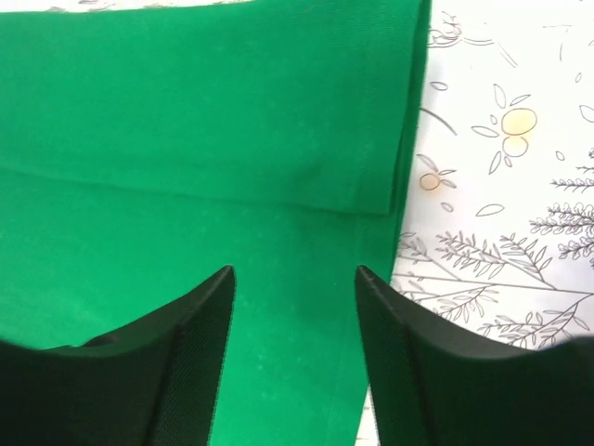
Could you tell me how far apart the point at (165, 245) and the point at (0, 292) really are (centimetres)?

20.4 centimetres.

Camera distance of the point at (165, 245) (centimetres)?

23.6 centimetres.

What's the range from the camera to the point at (200, 309) (centimetres)?

10.0 centimetres.

Compute the norm of the vector from the point at (326, 229) to the point at (538, 268). Answer in centimetres.

10.0 centimetres.

